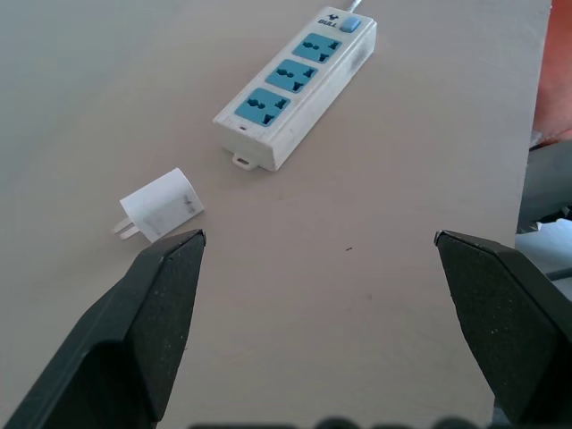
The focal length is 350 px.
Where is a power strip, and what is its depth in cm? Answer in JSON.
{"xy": [273, 113], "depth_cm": 26.8}
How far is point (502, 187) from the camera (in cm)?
25.7
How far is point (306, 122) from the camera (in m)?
0.284
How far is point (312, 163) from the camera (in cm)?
28.2
